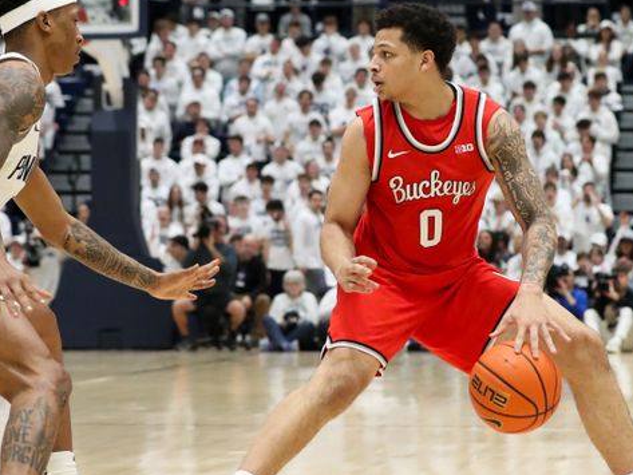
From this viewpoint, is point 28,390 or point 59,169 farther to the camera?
point 59,169

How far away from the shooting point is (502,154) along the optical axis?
5285mm

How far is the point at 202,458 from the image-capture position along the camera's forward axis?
7.59 metres

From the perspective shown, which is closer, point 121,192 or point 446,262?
point 446,262

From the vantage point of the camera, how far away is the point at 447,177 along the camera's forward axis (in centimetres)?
526

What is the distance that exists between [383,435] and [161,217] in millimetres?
9907

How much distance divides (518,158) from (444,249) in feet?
1.28

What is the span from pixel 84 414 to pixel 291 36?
11.8 meters

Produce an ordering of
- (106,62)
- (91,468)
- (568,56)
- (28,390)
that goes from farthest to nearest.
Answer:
1. (568,56)
2. (106,62)
3. (91,468)
4. (28,390)

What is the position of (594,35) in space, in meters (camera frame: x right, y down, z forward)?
(3.62, -2.63, 20.68)

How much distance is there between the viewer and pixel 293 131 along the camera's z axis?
65.1ft

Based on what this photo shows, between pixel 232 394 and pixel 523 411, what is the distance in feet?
21.4

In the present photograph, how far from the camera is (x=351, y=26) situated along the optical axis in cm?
2202

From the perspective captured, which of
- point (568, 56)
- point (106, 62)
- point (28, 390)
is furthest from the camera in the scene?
point (568, 56)

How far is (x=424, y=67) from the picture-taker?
5280 mm

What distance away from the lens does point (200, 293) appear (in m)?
16.9

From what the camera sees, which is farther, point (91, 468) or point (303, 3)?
point (303, 3)

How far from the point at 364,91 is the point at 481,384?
15.0m

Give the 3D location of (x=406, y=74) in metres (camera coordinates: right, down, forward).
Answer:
(0.30, -0.54, 5.26)

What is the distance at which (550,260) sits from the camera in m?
5.18

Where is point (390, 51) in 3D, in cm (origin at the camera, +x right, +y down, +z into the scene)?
(24, -61, 525)

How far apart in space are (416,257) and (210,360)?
9.91 m

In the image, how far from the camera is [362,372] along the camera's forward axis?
16.8 feet
